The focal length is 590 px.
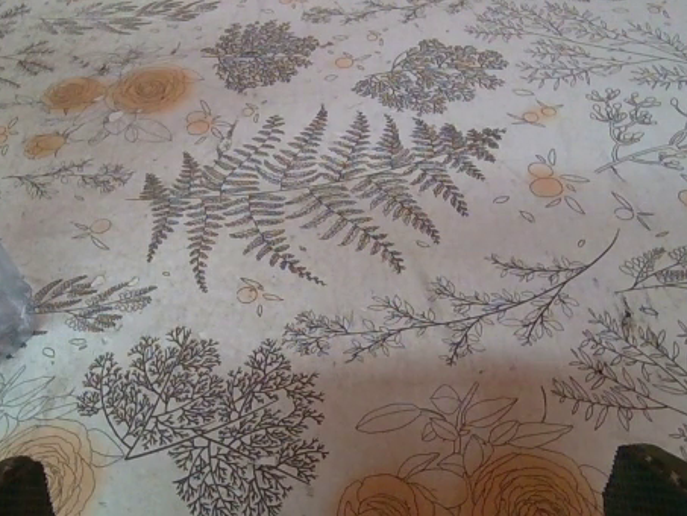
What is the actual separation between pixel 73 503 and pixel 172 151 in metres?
0.154

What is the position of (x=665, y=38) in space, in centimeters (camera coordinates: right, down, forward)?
(15.8, -10.8, 30.0)

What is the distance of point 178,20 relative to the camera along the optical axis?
33.3 cm

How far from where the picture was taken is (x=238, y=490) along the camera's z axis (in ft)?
0.551

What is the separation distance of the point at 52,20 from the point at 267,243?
224mm

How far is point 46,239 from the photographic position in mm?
233

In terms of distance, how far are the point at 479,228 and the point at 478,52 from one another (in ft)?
0.382

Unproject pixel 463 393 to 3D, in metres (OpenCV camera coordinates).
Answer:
(0.037, 0.043, 0.185)

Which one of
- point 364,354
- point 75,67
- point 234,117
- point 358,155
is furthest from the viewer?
point 75,67

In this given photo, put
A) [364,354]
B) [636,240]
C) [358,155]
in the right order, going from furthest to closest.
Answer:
[358,155], [636,240], [364,354]

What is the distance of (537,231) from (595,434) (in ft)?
0.262

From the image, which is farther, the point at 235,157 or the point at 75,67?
the point at 75,67

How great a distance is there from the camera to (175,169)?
0.256 meters

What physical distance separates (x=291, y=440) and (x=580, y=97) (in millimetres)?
202

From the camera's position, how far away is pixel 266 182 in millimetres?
248

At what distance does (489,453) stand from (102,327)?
0.136 m

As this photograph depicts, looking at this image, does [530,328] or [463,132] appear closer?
[530,328]

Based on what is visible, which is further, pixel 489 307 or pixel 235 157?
pixel 235 157

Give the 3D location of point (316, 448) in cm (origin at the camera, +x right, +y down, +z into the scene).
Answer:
(-0.8, 5.7, 17.5)

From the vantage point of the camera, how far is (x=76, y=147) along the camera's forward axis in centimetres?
26.7

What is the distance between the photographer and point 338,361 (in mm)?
193

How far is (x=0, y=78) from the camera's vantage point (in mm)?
305

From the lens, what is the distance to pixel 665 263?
0.214 metres
